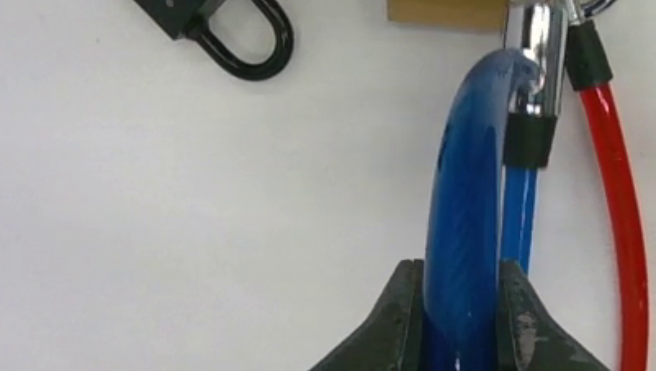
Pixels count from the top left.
How far off is the spot at (488, 185) from whoever took this picture? A rough figure will do.
approximately 12 cm

How far off is the spot at (187, 268) from whoever took this picture? A rough figure will do.
approximately 40 cm

How far off is the spot at (221, 157) from whoever took this picture? A rough figure will do.
approximately 37 cm

How far off is the spot at (120, 159) from whoever took this picture? A rough figure will do.
approximately 39 cm

How far off is the spot at (10, 185) from whoever took this picture? A rough figure will do.
approximately 42 cm

